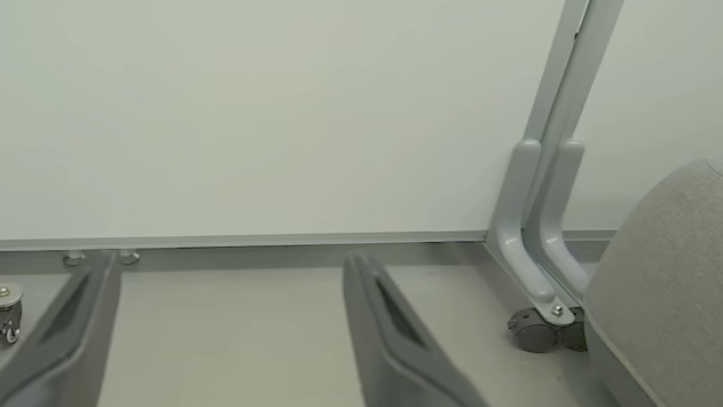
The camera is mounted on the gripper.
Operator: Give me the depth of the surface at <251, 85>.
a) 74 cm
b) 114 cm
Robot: a
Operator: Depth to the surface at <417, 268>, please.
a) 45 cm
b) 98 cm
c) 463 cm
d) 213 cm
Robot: b
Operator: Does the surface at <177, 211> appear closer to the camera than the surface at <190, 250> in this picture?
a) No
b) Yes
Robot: b
